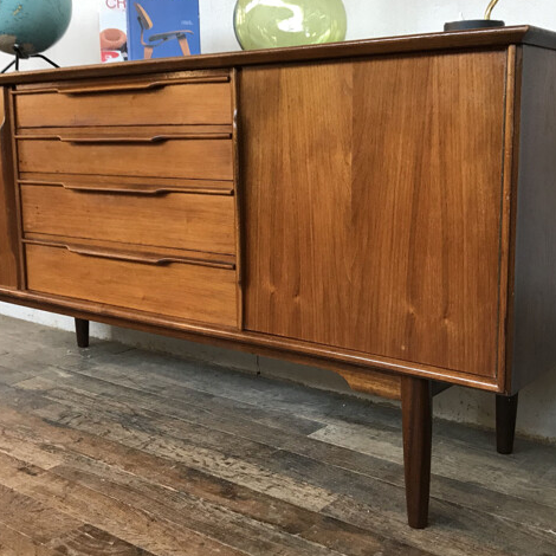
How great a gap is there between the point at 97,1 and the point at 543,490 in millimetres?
1942

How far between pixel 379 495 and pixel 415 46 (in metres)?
0.79

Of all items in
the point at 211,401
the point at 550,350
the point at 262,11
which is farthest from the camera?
the point at 211,401

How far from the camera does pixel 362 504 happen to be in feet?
4.48

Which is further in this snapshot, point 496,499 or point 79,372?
point 79,372

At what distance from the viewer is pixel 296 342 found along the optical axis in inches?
54.0

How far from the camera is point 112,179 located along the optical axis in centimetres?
160

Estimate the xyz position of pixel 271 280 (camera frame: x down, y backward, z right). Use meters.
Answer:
(0.01, -1.38, -0.01)

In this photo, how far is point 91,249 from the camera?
168 cm

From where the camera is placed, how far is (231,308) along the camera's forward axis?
1.46 m

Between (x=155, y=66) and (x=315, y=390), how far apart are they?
930 mm

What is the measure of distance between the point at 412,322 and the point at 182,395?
90 centimetres

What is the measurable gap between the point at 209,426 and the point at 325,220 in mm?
677

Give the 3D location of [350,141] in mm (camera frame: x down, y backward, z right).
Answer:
(-221, -1226, 118)

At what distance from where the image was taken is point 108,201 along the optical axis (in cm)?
163

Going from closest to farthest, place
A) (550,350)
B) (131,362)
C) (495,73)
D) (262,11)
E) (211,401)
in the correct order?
(495,73) → (550,350) → (262,11) → (211,401) → (131,362)

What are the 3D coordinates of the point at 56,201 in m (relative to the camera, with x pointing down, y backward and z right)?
(-0.17, -1.74, -0.50)

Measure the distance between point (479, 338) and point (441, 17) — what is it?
2.84ft

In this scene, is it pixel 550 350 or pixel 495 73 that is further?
pixel 550 350

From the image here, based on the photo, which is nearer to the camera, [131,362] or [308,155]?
[308,155]

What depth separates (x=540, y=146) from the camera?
112cm

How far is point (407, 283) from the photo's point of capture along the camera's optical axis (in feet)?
3.95

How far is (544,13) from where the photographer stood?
5.05ft
